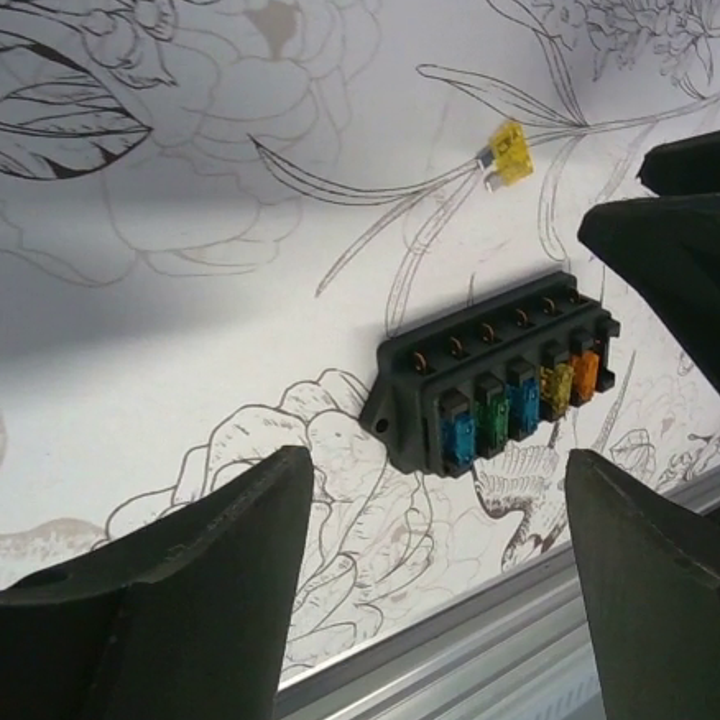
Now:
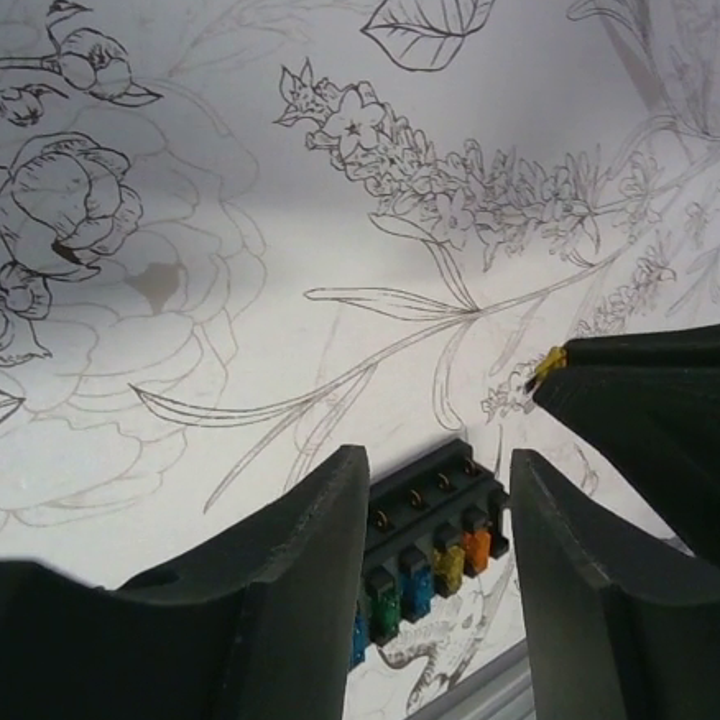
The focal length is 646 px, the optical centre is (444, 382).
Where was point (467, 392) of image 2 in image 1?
[572, 218]
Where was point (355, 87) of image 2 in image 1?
out of view
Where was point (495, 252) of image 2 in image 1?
[606, 60]
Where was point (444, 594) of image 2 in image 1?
[550, 418]
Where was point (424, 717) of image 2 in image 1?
[517, 586]
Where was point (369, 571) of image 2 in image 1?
[477, 374]
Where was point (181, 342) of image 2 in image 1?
[298, 97]
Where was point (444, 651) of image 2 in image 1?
[539, 510]
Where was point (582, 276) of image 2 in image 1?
[693, 109]
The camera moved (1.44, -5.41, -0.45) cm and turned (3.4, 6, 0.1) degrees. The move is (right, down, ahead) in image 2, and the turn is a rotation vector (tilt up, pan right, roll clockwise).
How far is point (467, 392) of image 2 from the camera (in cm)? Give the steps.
In image 1: (572, 218)
Lens distortion: small
Without the rotation = (572, 218) rotated by (-3.4, -6, -0.1) degrees = (501, 260)
Shift in y = 260 - 392 = -132 px
Pixels from centre = 260 - 382 = -122 px
Depth = (focal length * move down - pixels from centre * move ahead) / shift = (646 * (-5.41) - (-122) * (-0.45)) / (-132) = (-3494.86 - 54.9) / (-132) = -3549.76 / (-132) = 26.9 cm
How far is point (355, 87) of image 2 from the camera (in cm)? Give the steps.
In image 1: out of view, so can't triangulate
Depth ≈ 18.3 cm
